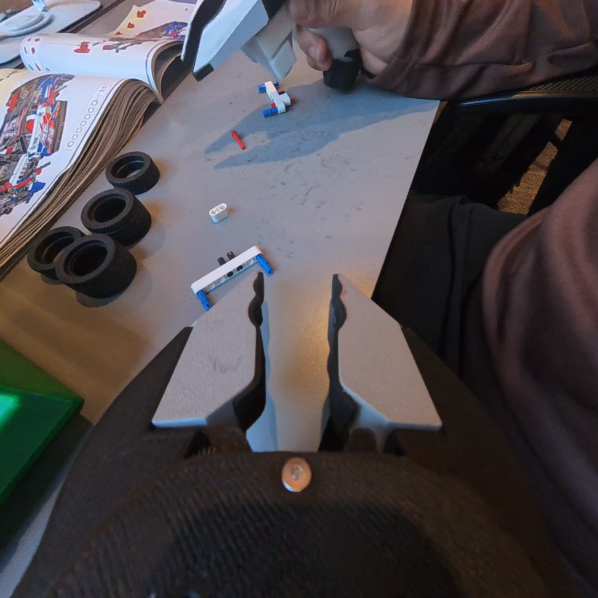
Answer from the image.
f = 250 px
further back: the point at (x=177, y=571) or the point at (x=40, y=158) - the point at (x=40, y=158)
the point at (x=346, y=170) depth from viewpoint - 22 cm
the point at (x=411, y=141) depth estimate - 22 cm
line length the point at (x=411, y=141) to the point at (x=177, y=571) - 29 cm
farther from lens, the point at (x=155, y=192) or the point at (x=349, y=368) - the point at (x=155, y=192)
